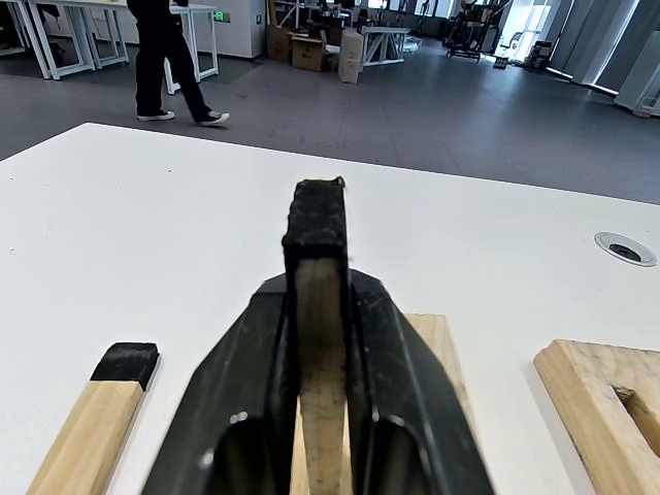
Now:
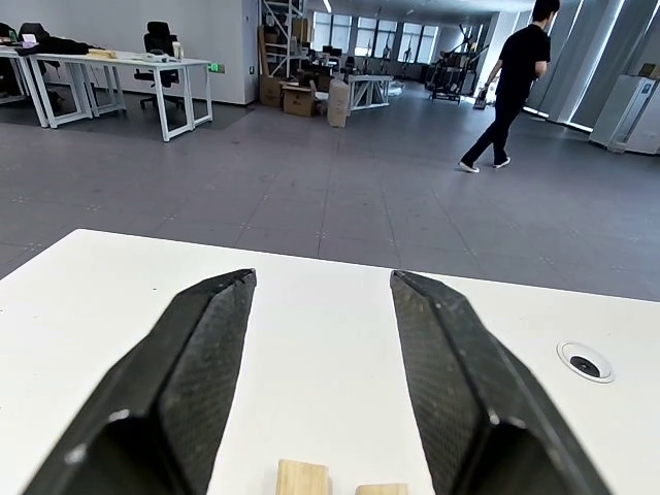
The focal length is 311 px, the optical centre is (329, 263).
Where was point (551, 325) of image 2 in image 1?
[587, 220]
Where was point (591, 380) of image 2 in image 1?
[632, 263]
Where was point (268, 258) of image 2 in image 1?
[284, 155]
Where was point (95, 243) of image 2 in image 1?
[103, 134]
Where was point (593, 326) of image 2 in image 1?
[631, 223]
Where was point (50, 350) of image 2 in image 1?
[60, 210]
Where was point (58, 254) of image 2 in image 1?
[65, 140]
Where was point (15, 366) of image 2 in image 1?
[24, 221]
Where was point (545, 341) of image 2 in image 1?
[581, 232]
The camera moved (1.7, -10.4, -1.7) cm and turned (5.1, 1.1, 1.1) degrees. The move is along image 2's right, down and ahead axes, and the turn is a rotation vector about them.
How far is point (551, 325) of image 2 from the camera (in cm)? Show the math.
Same point in image 1: (587, 220)
Lens distortion: small
With the camera's turn undone = (587, 220) rotated by (-5.1, -1.1, -1.1) degrees = (574, 244)
Parallax in y = 244 - 325 = -81 px
Pixels from centre = 244 - 263 = -19 px
Depth = (focal length × move down - pixels from centre × move ahead) / parallax = (311 × (-10.4) - (-19) × (-1.7)) / (-81) = (-3234.4 - 32.3) / (-81) = -3266.7 / (-81) = 40.3 cm
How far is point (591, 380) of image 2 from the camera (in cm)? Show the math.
Same point in image 1: (632, 263)
Lens distortion: small
With the camera's turn undone = (632, 263) rotated by (-5.1, -1.1, -1.1) degrees = (622, 285)
Parallax in y = 285 - 380 = -95 px
Pixels from centre = 285 - 263 = 22 px
Depth = (focal length × move down - pixels from centre × move ahead) / parallax = (311 × (-10.4) - 22 × (-1.7)) / (-95) = (-3234.4 - (-37.4)) / (-95) = -3197 / (-95) = 33.7 cm
